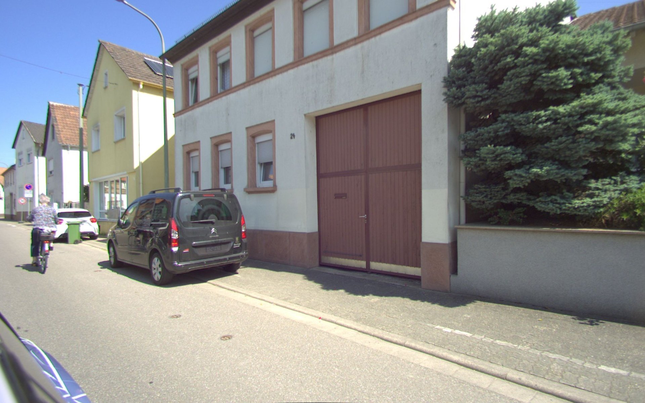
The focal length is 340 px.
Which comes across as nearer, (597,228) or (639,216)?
(639,216)

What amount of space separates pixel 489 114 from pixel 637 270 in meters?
3.01

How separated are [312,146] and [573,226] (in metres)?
5.02

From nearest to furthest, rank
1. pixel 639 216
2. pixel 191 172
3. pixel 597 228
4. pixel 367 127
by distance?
1. pixel 639 216
2. pixel 597 228
3. pixel 367 127
4. pixel 191 172

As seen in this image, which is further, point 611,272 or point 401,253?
point 401,253

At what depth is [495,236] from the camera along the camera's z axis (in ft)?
16.1

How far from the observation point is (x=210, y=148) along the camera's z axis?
10.4 meters

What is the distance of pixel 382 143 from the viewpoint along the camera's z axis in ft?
21.6

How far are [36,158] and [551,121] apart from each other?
42061mm

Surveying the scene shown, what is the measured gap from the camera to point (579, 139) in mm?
4079

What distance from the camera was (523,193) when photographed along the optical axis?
4981 millimetres

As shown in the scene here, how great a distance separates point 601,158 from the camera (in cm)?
477

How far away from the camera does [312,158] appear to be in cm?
770

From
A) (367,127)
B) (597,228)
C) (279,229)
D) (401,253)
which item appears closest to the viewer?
(597,228)

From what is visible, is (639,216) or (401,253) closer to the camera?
(639,216)

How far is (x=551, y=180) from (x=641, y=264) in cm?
135

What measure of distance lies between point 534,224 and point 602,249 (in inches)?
38.6

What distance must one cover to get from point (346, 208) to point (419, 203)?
5.48 feet

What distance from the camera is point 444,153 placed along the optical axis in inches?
212

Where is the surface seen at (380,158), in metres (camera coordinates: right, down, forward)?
(1.24, -0.80, 6.61)

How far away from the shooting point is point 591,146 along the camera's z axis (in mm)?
4048

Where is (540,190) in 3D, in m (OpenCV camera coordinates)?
(3.38, -0.14, 5.08)

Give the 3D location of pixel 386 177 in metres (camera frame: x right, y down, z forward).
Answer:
(1.34, -0.43, 6.54)
